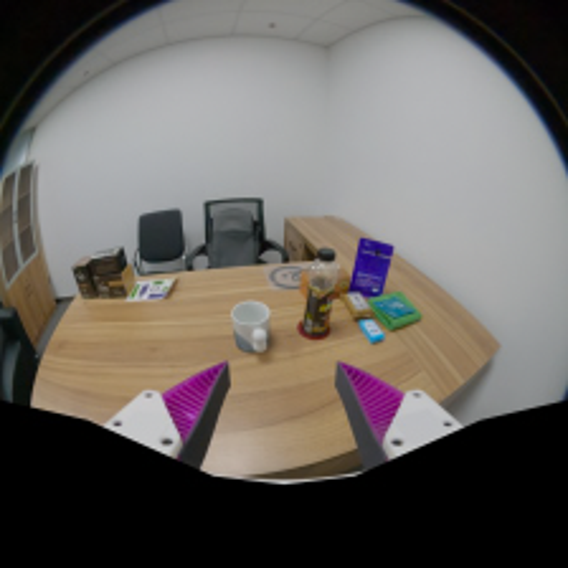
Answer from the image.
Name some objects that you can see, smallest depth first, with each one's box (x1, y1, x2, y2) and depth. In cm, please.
plastic drink bottle: [302, 248, 340, 337], 48.3 cm
white mug: [231, 302, 271, 352], 55.7 cm
blue small packet: [358, 320, 385, 342], 57.6 cm
green packet: [368, 292, 421, 330], 59.2 cm
brown cardboard box: [94, 264, 134, 299], 60.5 cm
blue small packet: [375, 297, 416, 320], 64.1 cm
white green booklet: [127, 279, 175, 302], 69.8 cm
blue small packet: [350, 238, 393, 297], 69.9 cm
brown cardboard box: [299, 269, 350, 299], 71.8 cm
black office chair: [188, 198, 289, 269], 138.3 cm
wooden cabinet: [284, 218, 317, 261], 146.1 cm
black office chair: [134, 208, 188, 276], 146.4 cm

